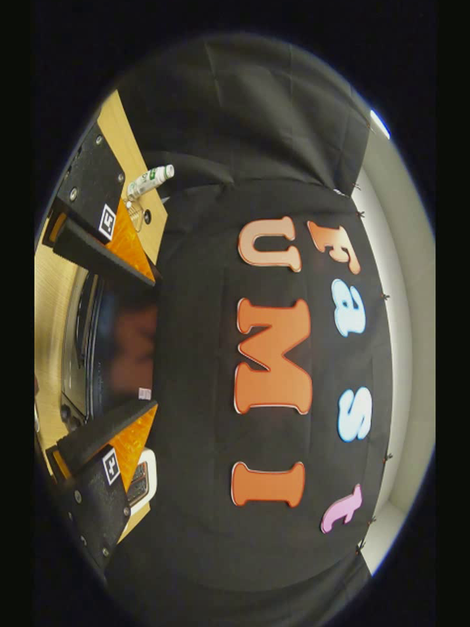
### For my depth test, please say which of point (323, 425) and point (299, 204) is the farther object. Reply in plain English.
Point (299, 204) is the farther one.

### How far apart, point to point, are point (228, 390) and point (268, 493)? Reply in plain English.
It comes to 15.3 in.

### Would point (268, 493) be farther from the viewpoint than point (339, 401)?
no

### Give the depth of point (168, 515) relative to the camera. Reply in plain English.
Maybe 18.8 in.

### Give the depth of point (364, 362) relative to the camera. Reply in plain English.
It's about 25.4 in away.

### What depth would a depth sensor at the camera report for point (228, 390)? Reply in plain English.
Roughly 25.3 in.

